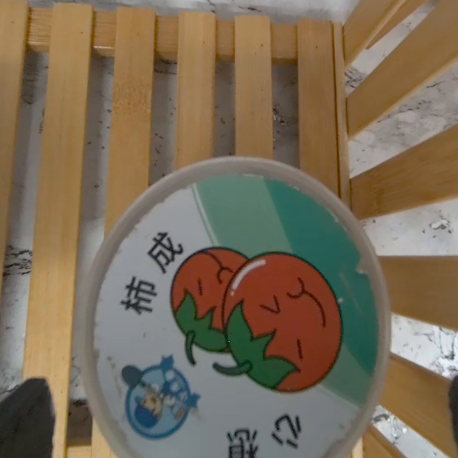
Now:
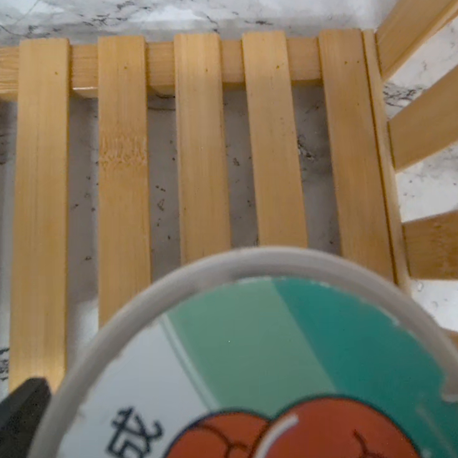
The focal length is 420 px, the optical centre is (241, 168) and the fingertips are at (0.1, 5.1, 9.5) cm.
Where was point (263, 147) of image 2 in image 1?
[244, 109]
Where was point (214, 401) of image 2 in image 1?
[216, 240]
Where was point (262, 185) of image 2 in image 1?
[242, 139]
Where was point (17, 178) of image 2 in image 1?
[46, 114]
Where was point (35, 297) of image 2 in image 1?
[56, 207]
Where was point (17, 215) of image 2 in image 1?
[44, 143]
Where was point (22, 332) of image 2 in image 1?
[45, 233]
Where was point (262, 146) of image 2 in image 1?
[244, 108]
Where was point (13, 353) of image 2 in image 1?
[35, 251]
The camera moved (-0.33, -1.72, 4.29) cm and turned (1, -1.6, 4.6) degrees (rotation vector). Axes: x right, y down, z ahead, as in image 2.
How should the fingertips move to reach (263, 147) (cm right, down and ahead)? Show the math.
Match in image 1: (244, 109)
Lens distortion: small, but non-square pixels can throw off triangulation
Depth by eye ≈ 17.4 cm
Right of the camera = (x - centre x) · depth / focal length = (263 - 241) · 17.4 / 420 = 0.9 cm
Down from the camera = (y - centre y) · depth / focal length = (147 - 168) · 17.4 / 420 = -0.9 cm
From the fingertips = (right, down, depth) - fingertips = (0.9, -0.9, 17.4) - (0.1, 5.1, 9.5) = (0.8, -6.0, 7.9) cm
Between the fingers? no
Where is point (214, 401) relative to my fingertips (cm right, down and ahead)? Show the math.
Match in image 1: (216, 240)
Lens distortion: small
Without the rotation = (216, 240) rotated by (-1, 1.6, -4.6) degrees = (234, 249)
Shift in y = 249 - 401 = -152 px
Pixels from centre = 249 - 168 = 81 px
Depth = (focal length · move down - pixels from centre · move ahead) / shift = (420 · (-1.72) - 81 · 4.29) / (-152) = (-722.4 - 347.49) / (-152) = -1069.89 / (-152) = 7.0 cm
Right of the camera ≈ -0.5 cm
Down from the camera ≈ 3.6 cm
From the fingertips = (right, down, depth) - fingertips = (-0.5, 3.6, 7.0) - (0.1, 5.1, 9.5) = (-0.6, -1.5, -2.5) cm
Between the fingers? no
